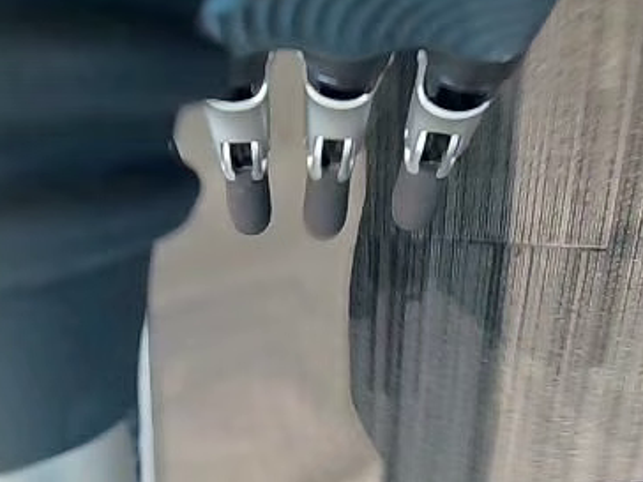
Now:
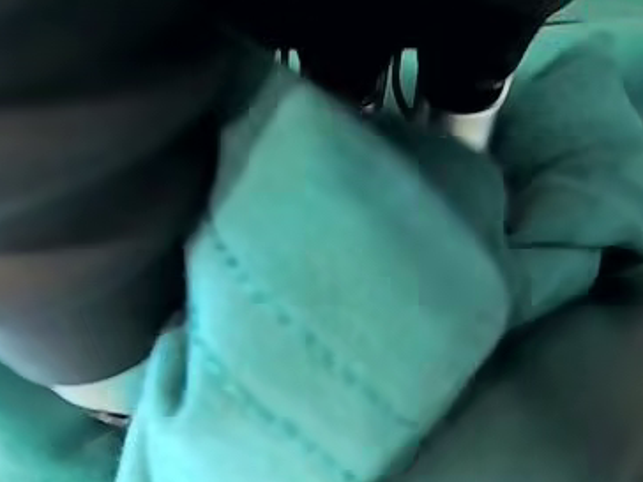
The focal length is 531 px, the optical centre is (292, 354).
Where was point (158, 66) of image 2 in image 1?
on the gripper
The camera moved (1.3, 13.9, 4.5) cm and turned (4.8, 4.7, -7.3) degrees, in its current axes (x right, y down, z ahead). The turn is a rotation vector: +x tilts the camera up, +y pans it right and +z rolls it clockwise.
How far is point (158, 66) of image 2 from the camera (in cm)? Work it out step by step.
In image 1: it moves with the camera, so can't triangulate
Estimated depth ~ 4.7 cm
